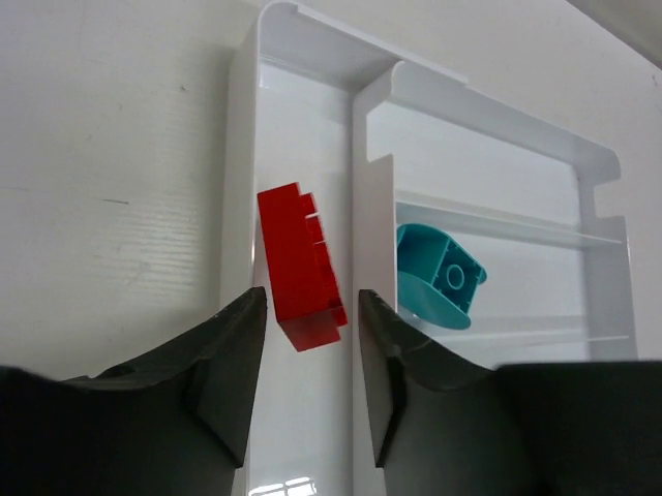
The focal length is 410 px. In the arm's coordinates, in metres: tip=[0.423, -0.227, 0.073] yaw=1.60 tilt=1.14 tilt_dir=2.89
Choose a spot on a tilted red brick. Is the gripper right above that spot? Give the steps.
Tilted red brick: at (299, 270)
Spot straight below the gripper: (317, 297)
Offset right in the image ≈ -0.004 m
Offset up in the image ≈ 0.011 m
Image right, in the arm's axes = (cos(yaw), sin(yaw)) = (cos(1.60), sin(1.60)) = (-0.029, 1.000)
Image up, in the arm's axes = (-sin(yaw), cos(yaw)) = (-1.000, -0.029)
Move = offset right × image right + offset up × image up = -0.004 × (-0.029, 1.000) + 0.011 × (-1.000, -0.029) = (-0.011, -0.004) m
Goal = tip + move = (0.423, -0.227) + (-0.011, -0.004) = (0.412, -0.231) m
Length of the move = √((-0.011)² + (-0.004)²) = 0.012 m
Lined up (within 0.02 m)? 0.012 < 0.02, so yes
